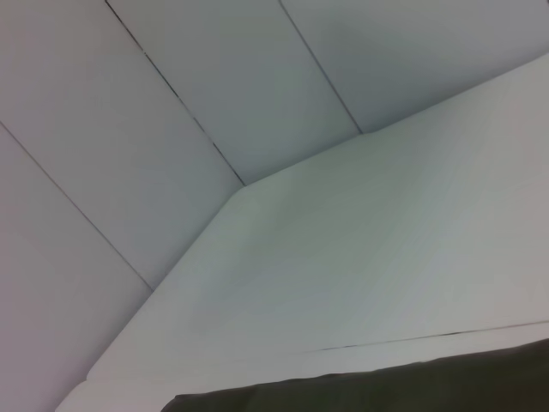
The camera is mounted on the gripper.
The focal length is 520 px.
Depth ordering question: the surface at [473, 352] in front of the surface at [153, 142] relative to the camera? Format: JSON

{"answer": true}

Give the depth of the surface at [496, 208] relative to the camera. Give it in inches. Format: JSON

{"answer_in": 22.6}

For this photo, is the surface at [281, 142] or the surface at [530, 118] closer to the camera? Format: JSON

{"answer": "surface at [530, 118]"}

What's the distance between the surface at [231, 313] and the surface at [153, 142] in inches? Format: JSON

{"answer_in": 22.2}

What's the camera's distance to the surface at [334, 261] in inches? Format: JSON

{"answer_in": 27.7}

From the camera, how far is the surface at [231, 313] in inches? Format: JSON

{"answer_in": 30.3}

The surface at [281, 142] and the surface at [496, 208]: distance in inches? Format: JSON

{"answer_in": 26.7}

